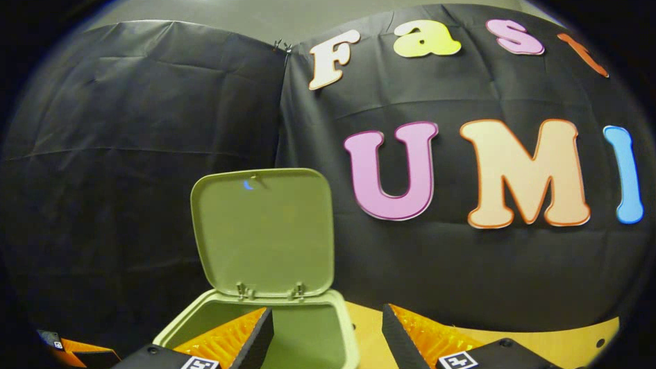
<question>Between the spot at (482, 220) and the spot at (337, 240), what's the distance, in inches? Number only.</question>
<answer>18.1</answer>
<question>Could you estimate how far the spot at (472, 293) is from the camera, in inches? Number only.</question>
<answer>17.3</answer>
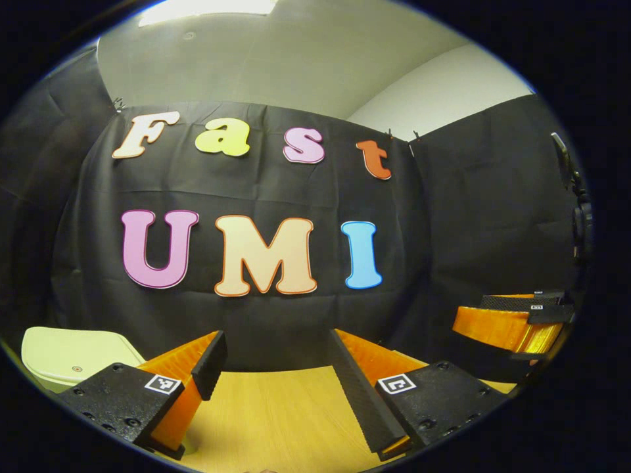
<question>Between the spot at (206, 125) and the spot at (220, 212), what's the distance, in inches? Number only.</question>
<answer>19.1</answer>
<question>Could you estimate how far the spot at (226, 379) is from the camera, in inches? Number only.</question>
<answer>17.6</answer>
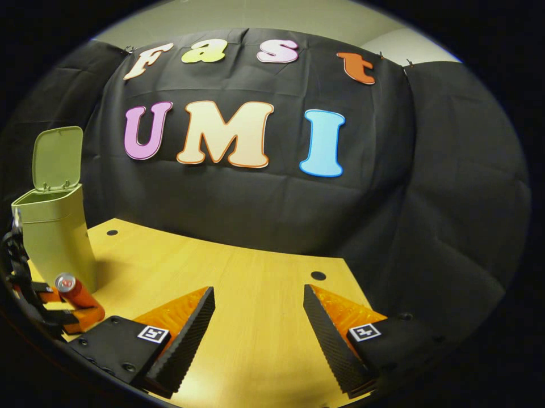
<question>Between the spot at (221, 243) and the spot at (196, 244), what's the distance, in inches? Number only.</question>
<answer>4.1</answer>
<question>Could you estimate how far the spot at (157, 211) is from the camera, in inches? Number only.</question>
<answer>27.1</answer>
